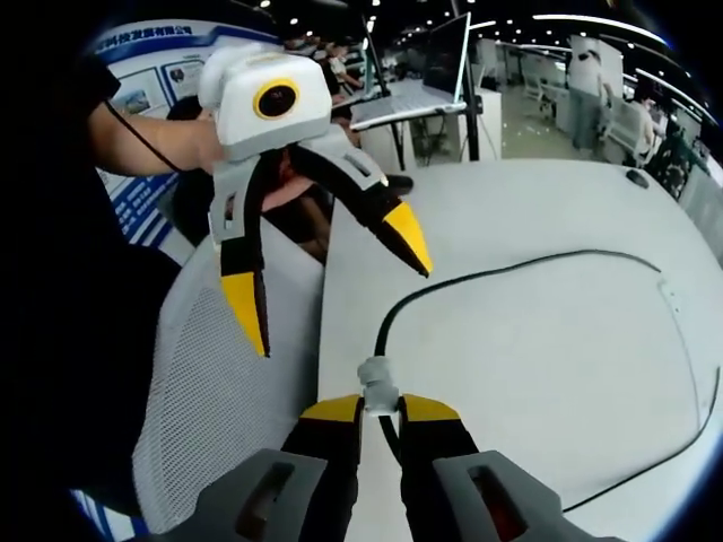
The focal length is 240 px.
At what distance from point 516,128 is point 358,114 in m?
3.394

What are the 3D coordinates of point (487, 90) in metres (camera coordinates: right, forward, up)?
(0.898, 1.252, 1.481)

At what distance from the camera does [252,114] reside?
97mm

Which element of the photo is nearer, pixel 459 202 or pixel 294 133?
pixel 294 133

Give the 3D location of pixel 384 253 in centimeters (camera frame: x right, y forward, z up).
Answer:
(1.9, 36.0, 4.1)

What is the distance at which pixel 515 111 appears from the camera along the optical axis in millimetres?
2800

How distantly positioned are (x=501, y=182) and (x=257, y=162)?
0.476 meters

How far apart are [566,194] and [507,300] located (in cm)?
34.1

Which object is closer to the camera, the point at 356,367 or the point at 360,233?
the point at 356,367

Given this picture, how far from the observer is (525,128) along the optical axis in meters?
2.431

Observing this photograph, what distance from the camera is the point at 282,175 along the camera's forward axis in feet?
0.544

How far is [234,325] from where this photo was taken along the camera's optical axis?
0.245m

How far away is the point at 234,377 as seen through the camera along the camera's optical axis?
21.9 cm

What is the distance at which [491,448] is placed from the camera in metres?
0.165

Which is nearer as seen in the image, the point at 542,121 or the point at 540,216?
the point at 540,216

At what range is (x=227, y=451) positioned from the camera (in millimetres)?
168

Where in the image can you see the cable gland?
(379, 388)

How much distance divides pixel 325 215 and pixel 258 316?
77.4 centimetres
